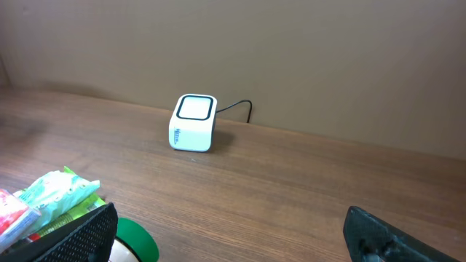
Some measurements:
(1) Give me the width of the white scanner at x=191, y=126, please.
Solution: The width across the white scanner at x=191, y=126 works out to 92 millimeters.
